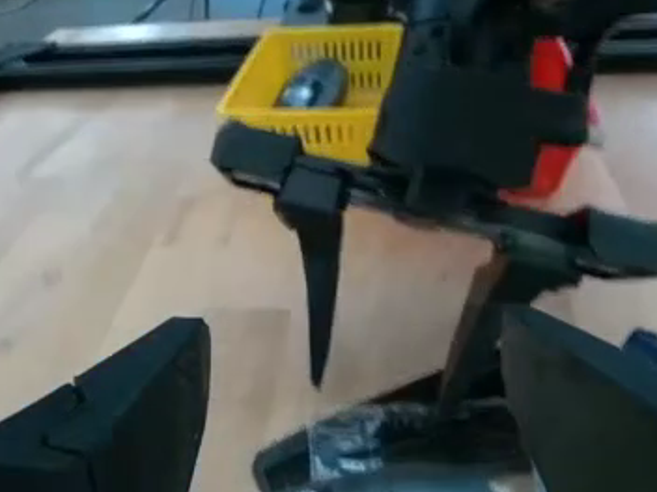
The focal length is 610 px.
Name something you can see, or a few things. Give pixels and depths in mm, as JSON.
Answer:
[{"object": "yellow bin", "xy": [331, 125], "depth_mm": 372}]

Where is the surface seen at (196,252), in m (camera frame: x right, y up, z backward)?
(-0.080, -0.004, -0.361)

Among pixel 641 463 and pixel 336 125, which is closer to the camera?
pixel 641 463

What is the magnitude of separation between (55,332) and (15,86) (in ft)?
1.220

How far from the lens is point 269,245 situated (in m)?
0.363

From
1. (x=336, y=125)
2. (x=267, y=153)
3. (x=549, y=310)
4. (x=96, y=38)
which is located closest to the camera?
(x=267, y=153)

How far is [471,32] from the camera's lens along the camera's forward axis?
22.9 centimetres

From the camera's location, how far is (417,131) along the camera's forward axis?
206 millimetres

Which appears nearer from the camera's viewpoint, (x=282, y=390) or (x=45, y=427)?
(x=45, y=427)

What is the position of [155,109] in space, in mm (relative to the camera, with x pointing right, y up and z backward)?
(-153, 121, -523)

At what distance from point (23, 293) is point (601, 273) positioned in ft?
0.988

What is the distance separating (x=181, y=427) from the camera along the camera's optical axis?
8.7 cm

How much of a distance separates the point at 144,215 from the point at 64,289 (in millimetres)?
76

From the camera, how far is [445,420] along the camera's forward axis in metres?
0.252

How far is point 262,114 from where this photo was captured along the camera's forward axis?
1.224 feet

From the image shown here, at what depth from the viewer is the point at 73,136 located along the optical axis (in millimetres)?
495

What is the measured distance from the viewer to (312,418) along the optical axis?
0.267 m

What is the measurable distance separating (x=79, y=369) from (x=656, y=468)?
27.9cm
